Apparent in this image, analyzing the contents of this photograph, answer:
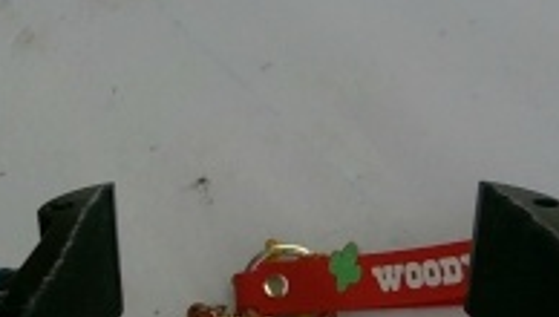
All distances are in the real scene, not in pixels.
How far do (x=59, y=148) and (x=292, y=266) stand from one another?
11.9 centimetres

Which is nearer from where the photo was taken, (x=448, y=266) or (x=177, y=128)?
(x=448, y=266)

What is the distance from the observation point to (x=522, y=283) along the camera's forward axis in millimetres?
92

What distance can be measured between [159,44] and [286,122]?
0.07 metres

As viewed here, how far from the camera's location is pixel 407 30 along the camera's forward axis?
255 mm

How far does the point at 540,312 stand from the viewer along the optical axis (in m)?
0.09

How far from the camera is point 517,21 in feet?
0.82

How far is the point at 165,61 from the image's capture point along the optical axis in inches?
10.56

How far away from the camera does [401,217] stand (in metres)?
0.21

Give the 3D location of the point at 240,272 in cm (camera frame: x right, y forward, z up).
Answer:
(-1.3, 19.6, -3.6)

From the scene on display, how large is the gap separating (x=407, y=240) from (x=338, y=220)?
0.94 inches

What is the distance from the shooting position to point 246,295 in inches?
7.56

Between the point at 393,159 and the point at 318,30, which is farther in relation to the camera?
the point at 318,30

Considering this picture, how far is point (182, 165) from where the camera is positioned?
23.8cm

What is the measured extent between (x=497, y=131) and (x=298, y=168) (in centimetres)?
7.0

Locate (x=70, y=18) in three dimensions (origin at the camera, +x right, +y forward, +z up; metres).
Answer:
(-0.099, 0.294, 0.066)

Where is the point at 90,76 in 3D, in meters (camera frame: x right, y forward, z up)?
(-0.083, 0.272, 0.036)

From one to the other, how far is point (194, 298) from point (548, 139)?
131 millimetres

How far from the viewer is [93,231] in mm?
92

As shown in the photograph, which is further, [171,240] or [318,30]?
[318,30]

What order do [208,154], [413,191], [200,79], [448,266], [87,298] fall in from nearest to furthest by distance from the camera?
[87,298] < [448,266] < [413,191] < [208,154] < [200,79]

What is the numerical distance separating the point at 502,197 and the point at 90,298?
6.4 centimetres

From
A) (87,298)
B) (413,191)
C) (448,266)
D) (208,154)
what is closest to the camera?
(87,298)
